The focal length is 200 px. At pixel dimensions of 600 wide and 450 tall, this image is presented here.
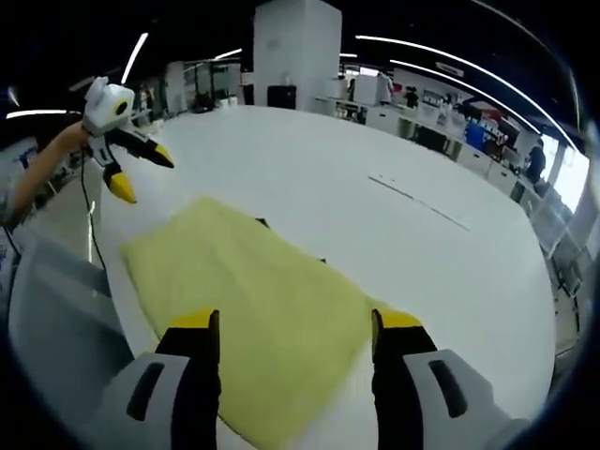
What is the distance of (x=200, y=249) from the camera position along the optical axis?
263 mm

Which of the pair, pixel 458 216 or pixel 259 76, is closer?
pixel 458 216

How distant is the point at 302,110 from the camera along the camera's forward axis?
2519mm

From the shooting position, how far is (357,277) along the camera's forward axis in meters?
0.247

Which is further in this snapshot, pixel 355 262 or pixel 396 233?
pixel 396 233

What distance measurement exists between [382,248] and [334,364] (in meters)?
0.190

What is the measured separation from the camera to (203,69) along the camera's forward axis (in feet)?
13.083

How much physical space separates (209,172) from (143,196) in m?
0.184

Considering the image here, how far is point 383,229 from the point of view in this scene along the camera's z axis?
32.1cm

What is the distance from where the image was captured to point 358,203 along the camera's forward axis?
14.72 inches

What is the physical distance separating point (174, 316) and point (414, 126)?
333.9 cm

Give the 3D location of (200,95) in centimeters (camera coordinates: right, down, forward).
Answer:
(-284.7, -385.8, 442.9)

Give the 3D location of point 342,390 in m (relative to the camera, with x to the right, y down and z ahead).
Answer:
(0.044, 0.157, 0.137)

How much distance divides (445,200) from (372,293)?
1.275ft

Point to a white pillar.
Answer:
[295,52]

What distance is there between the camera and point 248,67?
252.7 cm

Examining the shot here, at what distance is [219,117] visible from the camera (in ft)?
3.352

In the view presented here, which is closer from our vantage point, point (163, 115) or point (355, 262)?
point (355, 262)
